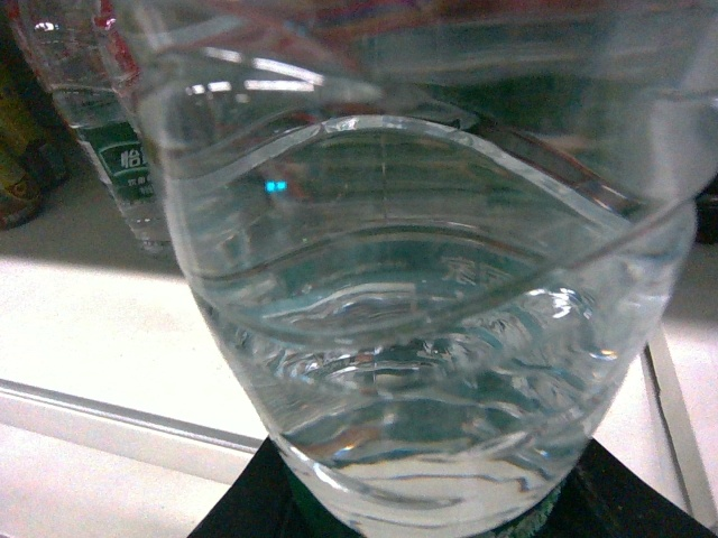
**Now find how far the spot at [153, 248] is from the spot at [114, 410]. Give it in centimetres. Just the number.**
14.3

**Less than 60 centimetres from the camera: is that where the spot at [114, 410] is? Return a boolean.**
true

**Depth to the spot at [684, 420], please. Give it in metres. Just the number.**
0.207

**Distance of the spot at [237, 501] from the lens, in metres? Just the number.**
0.064

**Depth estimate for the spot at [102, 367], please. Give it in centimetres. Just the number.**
28.8

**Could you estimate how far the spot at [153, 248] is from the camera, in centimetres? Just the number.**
36.0

